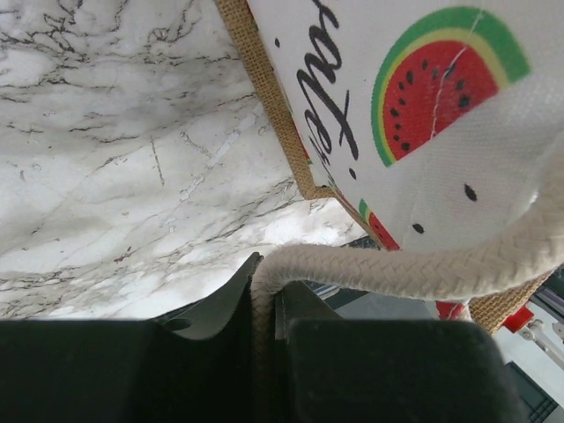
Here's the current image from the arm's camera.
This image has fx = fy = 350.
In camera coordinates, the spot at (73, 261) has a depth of 19.8 cm.
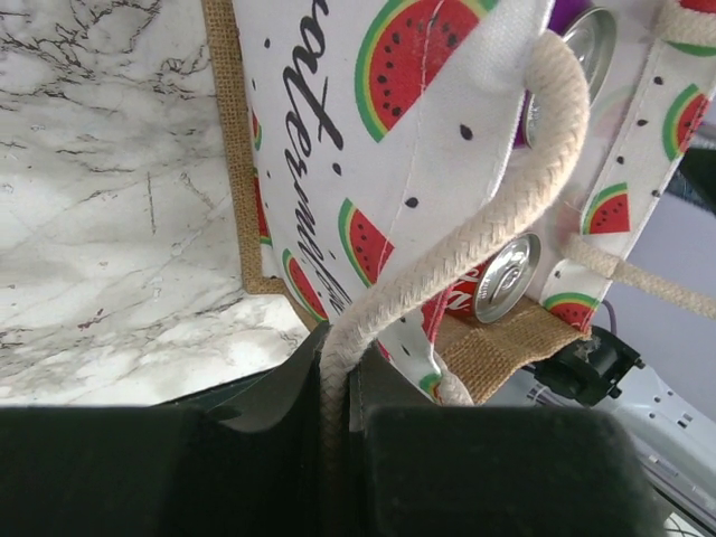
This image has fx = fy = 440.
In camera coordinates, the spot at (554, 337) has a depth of 22.8 cm.
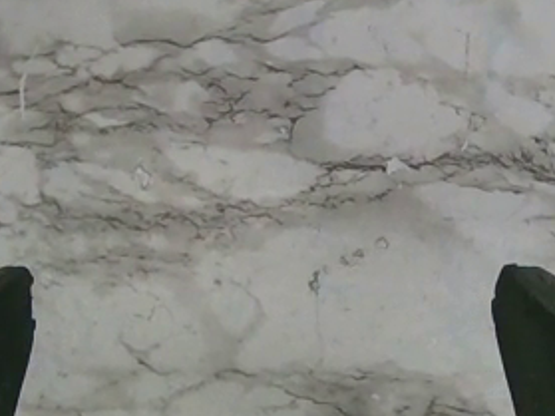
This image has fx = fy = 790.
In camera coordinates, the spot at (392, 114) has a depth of 37.2 cm.
